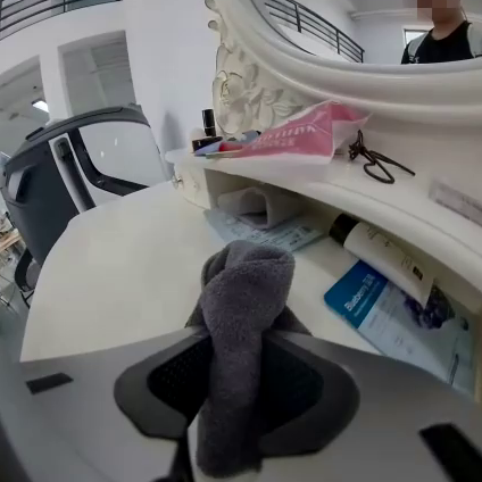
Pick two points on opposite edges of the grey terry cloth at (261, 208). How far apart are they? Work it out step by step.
True span ≈ 10.5 cm
Edge pixels: (219, 208), (301, 208)
Apparent span = 301 − 219 = 82 px
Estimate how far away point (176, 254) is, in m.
0.200
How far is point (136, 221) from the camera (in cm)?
28.8
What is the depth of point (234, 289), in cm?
9.7
